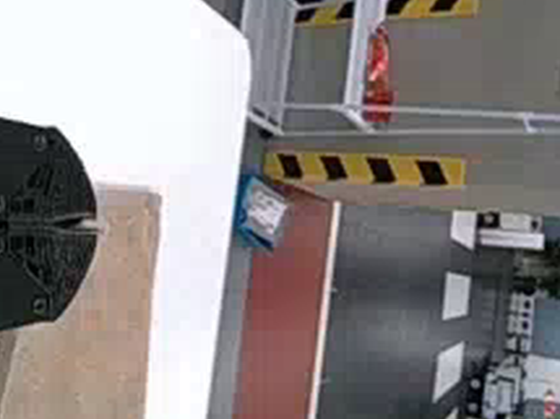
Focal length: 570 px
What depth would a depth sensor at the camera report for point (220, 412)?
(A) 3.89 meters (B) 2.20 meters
(B)
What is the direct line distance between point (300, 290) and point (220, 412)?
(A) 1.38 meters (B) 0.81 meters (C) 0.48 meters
(B)
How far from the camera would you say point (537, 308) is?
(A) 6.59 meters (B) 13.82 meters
(B)
